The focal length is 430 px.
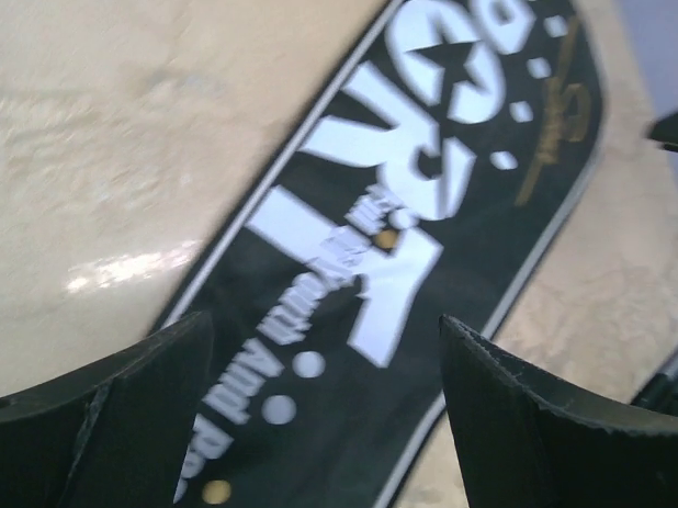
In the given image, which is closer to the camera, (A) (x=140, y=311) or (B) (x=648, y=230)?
(A) (x=140, y=311)

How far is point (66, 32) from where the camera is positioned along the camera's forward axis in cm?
20.7

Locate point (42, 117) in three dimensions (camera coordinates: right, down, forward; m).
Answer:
(-0.135, -0.062, 0.196)

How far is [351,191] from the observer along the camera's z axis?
9.64 inches

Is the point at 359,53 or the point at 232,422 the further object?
the point at 359,53

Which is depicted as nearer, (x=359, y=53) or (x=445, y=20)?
(x=359, y=53)

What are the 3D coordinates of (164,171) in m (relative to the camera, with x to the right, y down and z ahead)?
(-0.089, -0.042, 0.219)

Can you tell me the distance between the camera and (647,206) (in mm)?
511

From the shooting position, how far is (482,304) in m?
0.28

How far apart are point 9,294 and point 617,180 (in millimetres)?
555

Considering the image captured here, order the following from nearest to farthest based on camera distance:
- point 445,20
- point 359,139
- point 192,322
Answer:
1. point 192,322
2. point 359,139
3. point 445,20

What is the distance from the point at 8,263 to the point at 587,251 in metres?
0.45

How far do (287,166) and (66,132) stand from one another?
0.345ft

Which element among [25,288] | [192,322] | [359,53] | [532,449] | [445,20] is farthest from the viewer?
[445,20]

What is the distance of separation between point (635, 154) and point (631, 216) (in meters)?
0.09

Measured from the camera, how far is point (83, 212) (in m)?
0.20

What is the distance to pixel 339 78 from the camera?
264 mm

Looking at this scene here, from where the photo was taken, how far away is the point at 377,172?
25.5 centimetres

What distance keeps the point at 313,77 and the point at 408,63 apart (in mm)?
64

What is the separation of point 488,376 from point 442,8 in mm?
301

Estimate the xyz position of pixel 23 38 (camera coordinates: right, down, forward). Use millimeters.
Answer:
(-145, -99, 198)

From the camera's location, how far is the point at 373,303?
0.23 m

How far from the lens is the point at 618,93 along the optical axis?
524 millimetres
